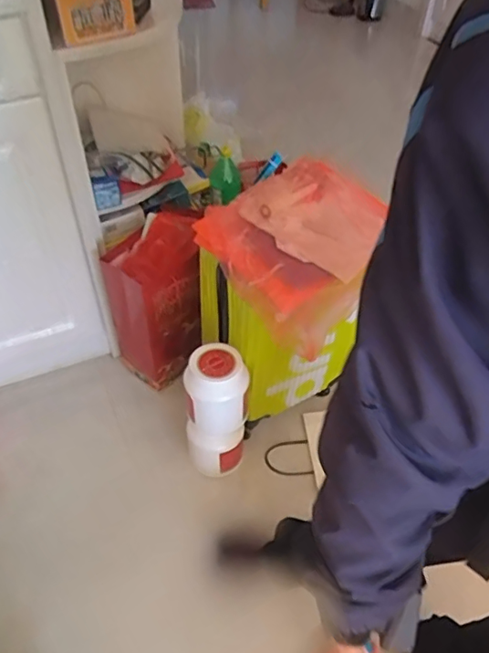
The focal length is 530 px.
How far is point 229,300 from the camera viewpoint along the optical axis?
1058 millimetres

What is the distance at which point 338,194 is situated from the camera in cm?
108.7

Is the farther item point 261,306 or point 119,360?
point 119,360

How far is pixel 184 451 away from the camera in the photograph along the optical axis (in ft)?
4.32

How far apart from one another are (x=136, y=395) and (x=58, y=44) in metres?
0.80

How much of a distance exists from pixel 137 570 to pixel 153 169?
0.98 metres

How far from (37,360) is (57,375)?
9.1 cm

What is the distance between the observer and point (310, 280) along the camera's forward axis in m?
0.99

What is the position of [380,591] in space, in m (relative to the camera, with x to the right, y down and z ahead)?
(0.105, 0.204, 0.386)

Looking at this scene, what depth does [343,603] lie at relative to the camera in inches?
16.07

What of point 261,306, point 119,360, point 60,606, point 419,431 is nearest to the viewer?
point 419,431

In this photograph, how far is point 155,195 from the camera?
1.41 metres

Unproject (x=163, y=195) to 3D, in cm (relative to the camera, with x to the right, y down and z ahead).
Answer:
(-21.2, -32.6, 142.2)

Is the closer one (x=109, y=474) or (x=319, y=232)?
(x=319, y=232)

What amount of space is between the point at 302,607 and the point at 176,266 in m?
0.80

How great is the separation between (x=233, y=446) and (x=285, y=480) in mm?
183

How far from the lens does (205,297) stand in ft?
3.81

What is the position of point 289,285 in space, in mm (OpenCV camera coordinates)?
(78, -67, 973)

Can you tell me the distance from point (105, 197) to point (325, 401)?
75.0 cm

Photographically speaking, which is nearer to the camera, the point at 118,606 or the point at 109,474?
the point at 118,606

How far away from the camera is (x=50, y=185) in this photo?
1193mm

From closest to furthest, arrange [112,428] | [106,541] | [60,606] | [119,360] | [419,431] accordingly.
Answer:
1. [419,431]
2. [60,606]
3. [106,541]
4. [112,428]
5. [119,360]

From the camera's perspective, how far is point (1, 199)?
114.7cm
